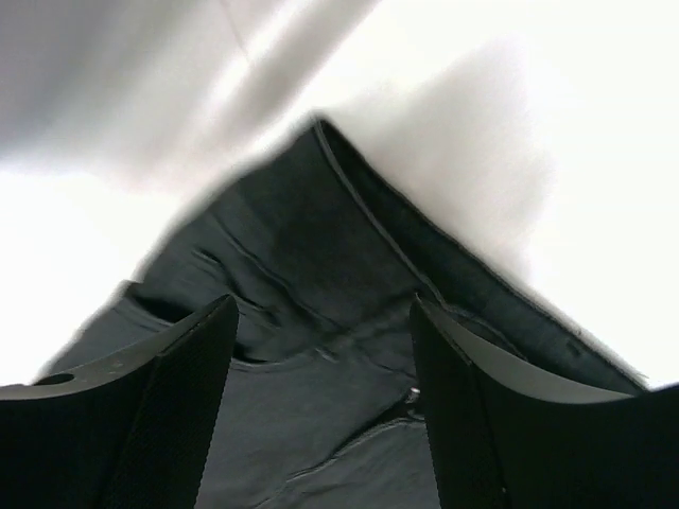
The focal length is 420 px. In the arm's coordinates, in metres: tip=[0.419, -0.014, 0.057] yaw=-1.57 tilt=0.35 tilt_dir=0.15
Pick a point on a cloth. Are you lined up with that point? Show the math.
Cloth: pixel (324, 255)
Spot straight below the gripper: (327, 242)
Offset right in the picture ≈ -0.002 m
Offset up in the picture ≈ -0.006 m
Picture right, in the arm's axes = (cos(yaw), sin(yaw)) = (cos(-1.57), sin(-1.57)) = (0.001, -1.000)
Picture up, in the arm's axes = (-sin(yaw), cos(yaw)) = (1.000, 0.001)
Move = offset right × picture right + offset up × picture up = -0.002 × (0.001, -1.000) + (-0.006) × (1.000, 0.001) = (-0.006, 0.002) m
Goal = tip + move = (0.419, -0.014) + (-0.006, 0.002) = (0.413, -0.012) m
Distance to move = √((-0.006)² + 0.002²) = 0.006 m
Lined up (within 0.02 m)? 0.006 < 0.02, so yes
